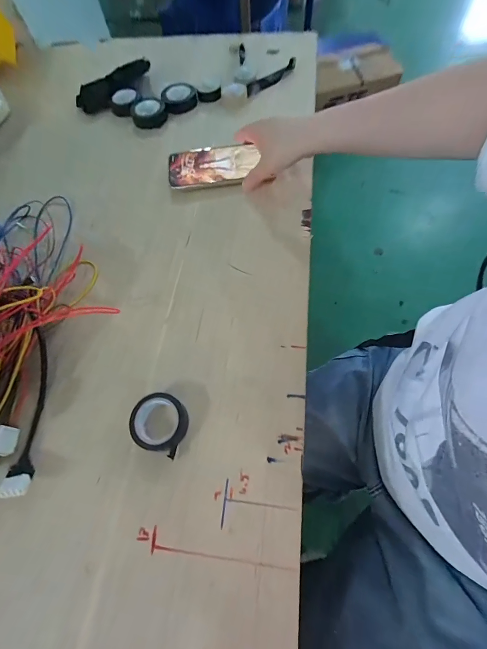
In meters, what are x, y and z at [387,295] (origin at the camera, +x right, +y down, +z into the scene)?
(0.516, -0.105, 1.101)

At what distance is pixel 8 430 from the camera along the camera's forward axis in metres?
0.32

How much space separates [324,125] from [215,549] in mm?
464

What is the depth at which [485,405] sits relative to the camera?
19.2cm

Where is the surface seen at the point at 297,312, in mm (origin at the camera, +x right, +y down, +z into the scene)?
(63, -14, 363)

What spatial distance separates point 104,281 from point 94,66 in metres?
0.50

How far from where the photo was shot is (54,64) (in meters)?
0.62

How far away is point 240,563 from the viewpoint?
26.7cm

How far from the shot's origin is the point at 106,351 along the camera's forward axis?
0.36m

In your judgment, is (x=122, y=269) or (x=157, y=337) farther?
(x=122, y=269)

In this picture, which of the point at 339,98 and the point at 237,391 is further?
the point at 339,98

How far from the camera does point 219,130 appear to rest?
0.56m

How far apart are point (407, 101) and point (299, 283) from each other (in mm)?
217

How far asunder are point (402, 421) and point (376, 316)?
2.845ft

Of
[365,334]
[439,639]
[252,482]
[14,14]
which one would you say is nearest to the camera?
[252,482]

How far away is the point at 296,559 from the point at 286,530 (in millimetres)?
22

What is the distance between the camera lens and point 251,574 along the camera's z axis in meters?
0.26

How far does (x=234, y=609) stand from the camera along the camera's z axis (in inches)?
10.03

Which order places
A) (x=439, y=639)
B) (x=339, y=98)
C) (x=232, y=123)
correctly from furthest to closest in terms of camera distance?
(x=339, y=98) → (x=232, y=123) → (x=439, y=639)

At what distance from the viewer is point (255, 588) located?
0.847ft

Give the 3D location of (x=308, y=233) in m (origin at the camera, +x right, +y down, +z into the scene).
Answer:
(0.087, -0.123, 0.413)

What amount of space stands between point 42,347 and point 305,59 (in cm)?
68.8

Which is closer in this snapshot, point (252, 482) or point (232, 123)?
point (252, 482)
